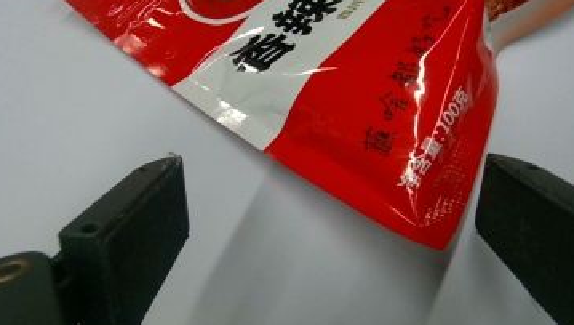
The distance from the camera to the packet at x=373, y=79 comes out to 11 cm.
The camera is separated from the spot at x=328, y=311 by 11 cm.
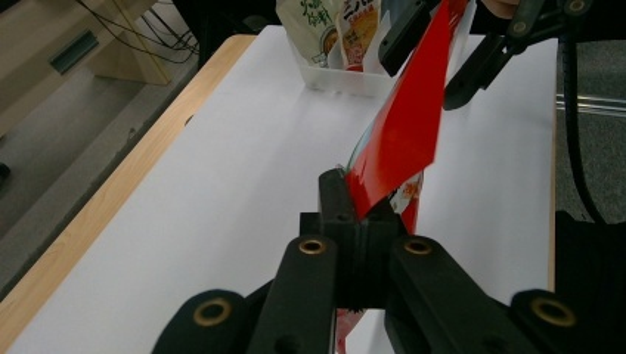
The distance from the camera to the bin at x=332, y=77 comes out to 45 cm.
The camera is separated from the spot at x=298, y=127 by 46 cm.
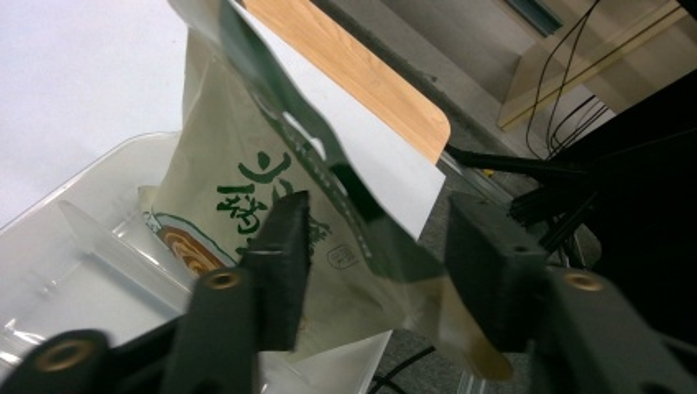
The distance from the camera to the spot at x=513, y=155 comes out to 137 cm.
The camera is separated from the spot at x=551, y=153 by 138 cm.
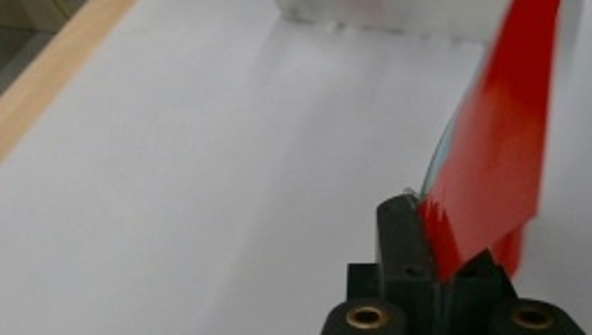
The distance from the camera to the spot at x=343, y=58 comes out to 40 cm.
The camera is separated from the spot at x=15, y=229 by 38 cm.
